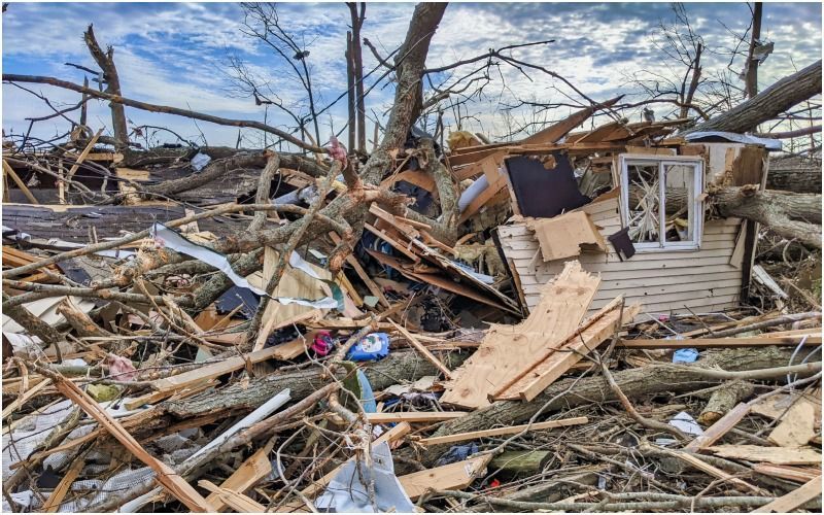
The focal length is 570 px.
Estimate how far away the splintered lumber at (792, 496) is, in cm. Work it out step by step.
Endpoints: (753, 512), (821, 475)
True size ≈ 40.3 cm
Apparent size = √((821 - 753)² + (512 - 475)²) = 77 px
Distance = focal length · true size / apparent size = 570 · 40.3 / 77 = 298.3 cm
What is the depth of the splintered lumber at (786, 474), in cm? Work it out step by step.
Endpoints: (752, 468), (821, 473)
True size ≈ 39.4 cm
Apparent size = √((821 - 752)² + (473 - 468)²) = 69 px
Distance = focal length · true size / apparent size = 570 · 39.4 / 69 = 325.5 cm
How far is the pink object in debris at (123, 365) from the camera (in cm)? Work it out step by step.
Endpoints: (107, 369), (136, 369)
True size ≈ 22.1 cm
Apparent size = 136 - 107 = 29 px
Distance = focal length · true size / apparent size = 570 · 22.1 / 29 = 434.4 cm
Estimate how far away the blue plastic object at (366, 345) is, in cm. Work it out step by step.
Endpoints: (346, 354), (389, 352)
True size ≈ 37.2 cm
Apparent size = √((389 - 346)² + (354 - 352)²) = 43 px
Distance = focal length · true size / apparent size = 570 · 37.2 / 43 = 493.1 cm
